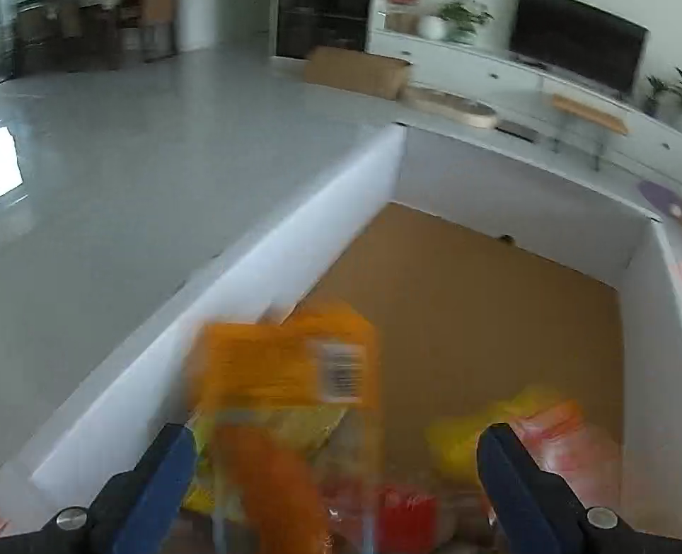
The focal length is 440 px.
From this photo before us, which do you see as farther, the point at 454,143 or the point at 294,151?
the point at 294,151

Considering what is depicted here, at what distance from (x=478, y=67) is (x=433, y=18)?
0.480 meters

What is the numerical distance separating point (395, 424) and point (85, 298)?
108.4cm

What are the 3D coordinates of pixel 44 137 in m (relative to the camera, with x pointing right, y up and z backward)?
(-1.612, 0.803, -1.908)

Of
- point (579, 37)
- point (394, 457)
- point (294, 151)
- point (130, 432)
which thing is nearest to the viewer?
point (130, 432)

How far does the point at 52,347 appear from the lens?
924 mm

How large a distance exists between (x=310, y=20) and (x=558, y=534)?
3470mm

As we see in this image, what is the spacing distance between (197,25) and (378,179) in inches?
156.75

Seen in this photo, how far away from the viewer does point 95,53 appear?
10.075 ft

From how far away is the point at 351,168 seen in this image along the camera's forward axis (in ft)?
1.220

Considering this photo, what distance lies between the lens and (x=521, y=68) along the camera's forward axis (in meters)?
2.353

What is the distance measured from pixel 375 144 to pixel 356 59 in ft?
8.219

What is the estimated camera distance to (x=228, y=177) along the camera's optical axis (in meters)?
1.663

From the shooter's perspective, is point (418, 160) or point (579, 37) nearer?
point (418, 160)

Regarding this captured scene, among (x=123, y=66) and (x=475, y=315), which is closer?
(x=475, y=315)

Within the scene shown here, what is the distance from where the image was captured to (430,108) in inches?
98.35

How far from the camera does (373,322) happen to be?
0.360m

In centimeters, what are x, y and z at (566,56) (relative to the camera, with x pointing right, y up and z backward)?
(144.6, 145.0, -229.5)

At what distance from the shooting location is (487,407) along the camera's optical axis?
1.004 feet

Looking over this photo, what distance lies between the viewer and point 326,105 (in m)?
2.421

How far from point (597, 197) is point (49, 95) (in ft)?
11.391

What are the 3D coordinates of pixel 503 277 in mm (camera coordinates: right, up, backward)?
(166, 1, -427)

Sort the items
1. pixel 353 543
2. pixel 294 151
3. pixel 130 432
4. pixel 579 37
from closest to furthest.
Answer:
pixel 353 543 → pixel 130 432 → pixel 294 151 → pixel 579 37
